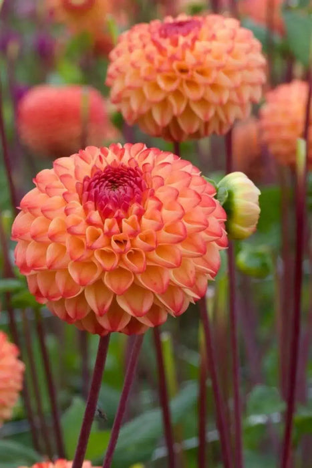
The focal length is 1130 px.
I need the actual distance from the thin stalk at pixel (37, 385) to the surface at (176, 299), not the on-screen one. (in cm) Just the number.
32.5
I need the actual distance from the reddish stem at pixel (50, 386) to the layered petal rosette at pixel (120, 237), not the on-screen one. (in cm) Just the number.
27.5
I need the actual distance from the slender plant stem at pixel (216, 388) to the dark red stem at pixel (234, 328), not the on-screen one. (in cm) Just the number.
3.8
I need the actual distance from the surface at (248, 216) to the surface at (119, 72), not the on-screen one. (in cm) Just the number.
15.9
